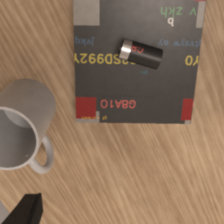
[INFO] viewer distance to the spot at pixel (53, 214): 49 centimetres.
[INFO] depth at the mug located at (11, 131): 41 centimetres.
[INFO] the book located at (143, 15) depth value: 36 centimetres.
